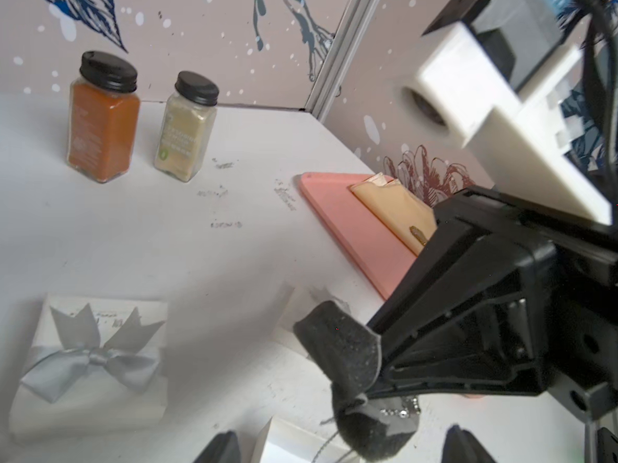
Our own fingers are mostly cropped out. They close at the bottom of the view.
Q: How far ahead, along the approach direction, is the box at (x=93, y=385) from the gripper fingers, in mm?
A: Roughly 82 mm ahead of the tips.
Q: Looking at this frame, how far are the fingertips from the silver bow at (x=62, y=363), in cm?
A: Close to 18.5 cm.
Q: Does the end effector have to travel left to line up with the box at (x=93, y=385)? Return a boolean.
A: true
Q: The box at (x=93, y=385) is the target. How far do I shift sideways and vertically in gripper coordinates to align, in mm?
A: You'd move 139 mm left and 67 mm down.
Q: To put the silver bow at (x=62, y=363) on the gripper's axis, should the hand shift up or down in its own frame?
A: It's down.
